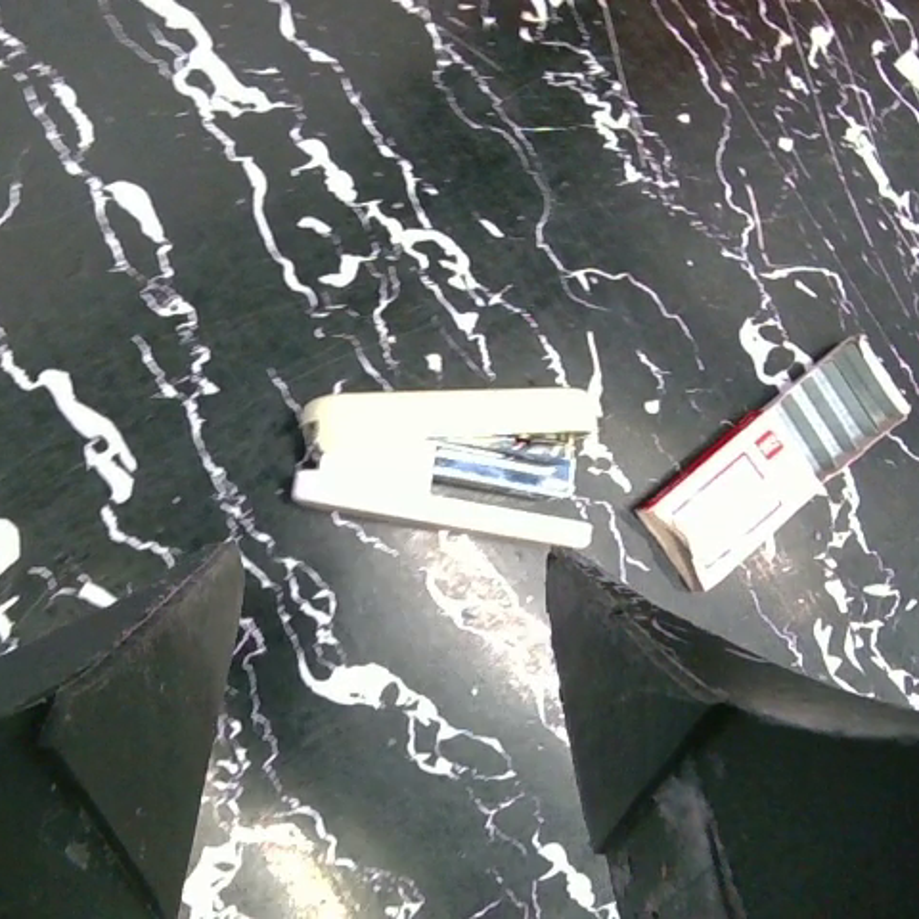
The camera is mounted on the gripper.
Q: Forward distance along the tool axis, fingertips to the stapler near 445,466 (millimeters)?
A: approx. 85 mm
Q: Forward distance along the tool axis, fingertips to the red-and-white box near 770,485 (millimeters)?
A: approx. 103 mm
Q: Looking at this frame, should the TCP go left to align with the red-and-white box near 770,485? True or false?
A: false
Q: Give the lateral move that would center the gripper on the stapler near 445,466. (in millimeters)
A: right: 17 mm
